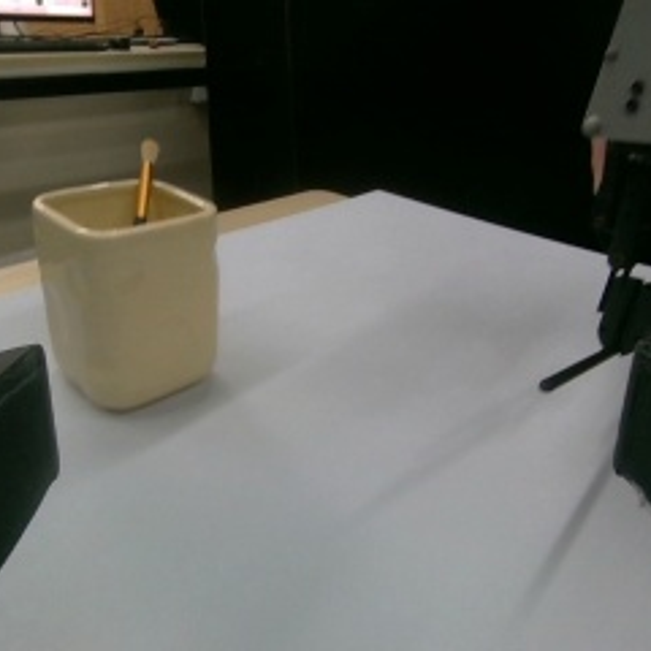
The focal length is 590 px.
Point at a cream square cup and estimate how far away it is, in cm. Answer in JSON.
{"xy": [131, 280], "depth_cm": 29.6}
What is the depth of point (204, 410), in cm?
34.5
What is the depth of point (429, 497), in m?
0.292
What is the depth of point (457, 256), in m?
0.579
